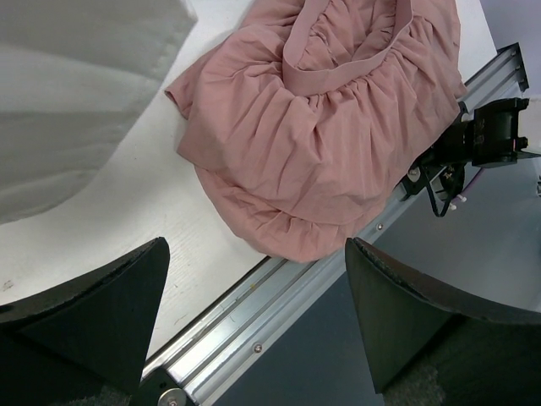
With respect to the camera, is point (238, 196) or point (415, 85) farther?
point (415, 85)

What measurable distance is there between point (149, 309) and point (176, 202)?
0.767ft

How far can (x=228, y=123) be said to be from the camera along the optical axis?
315 millimetres

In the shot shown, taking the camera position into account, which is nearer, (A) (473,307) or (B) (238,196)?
(A) (473,307)

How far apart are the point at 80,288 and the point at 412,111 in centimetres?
43.7

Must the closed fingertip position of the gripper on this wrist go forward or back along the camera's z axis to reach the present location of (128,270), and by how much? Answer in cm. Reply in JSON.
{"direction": "back", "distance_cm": 4.2}

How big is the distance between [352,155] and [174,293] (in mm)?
241

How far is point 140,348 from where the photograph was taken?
0.12m

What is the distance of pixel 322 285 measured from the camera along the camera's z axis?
441mm

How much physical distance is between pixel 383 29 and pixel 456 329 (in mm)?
437

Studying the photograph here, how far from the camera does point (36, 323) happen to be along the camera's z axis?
6.5 cm

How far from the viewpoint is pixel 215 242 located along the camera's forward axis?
14.56 inches

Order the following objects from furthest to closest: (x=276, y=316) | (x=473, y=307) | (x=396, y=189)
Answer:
1. (x=396, y=189)
2. (x=276, y=316)
3. (x=473, y=307)

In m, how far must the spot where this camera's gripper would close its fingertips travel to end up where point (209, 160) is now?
0.20

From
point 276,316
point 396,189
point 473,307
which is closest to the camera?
point 473,307

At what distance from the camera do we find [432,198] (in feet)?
1.72

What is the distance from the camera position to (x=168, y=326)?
348 millimetres

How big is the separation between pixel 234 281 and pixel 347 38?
322 millimetres

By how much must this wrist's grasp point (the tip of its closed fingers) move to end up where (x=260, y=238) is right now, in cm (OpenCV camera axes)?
(-0.4, 1.7, 21.7)

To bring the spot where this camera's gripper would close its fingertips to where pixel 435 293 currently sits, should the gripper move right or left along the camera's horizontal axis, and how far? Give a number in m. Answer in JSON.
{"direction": "right", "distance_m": 0.047}

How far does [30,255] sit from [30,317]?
0.908 feet

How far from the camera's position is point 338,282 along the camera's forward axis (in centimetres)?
45.4

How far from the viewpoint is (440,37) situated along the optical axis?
1.529 ft

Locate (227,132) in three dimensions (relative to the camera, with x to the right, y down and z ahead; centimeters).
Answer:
(-3.9, -7.0, 31.5)

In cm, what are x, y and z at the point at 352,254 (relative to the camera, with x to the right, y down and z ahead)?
(3.5, 2.0, 14.0)

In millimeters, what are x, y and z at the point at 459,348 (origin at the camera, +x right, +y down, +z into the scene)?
(35, 26, 61)

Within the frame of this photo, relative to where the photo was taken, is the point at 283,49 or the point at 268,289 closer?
the point at 283,49
